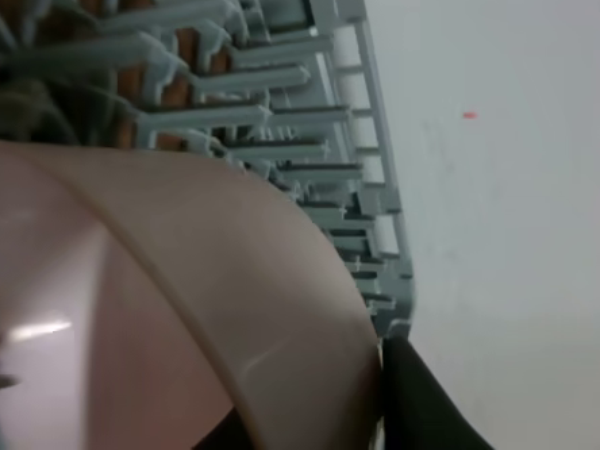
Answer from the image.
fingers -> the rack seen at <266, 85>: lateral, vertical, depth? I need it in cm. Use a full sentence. To bring the fingertips to the rack seen at <266, 85>, the gripper must move 4.5 cm left, 1.8 cm up and 21.7 cm forward.
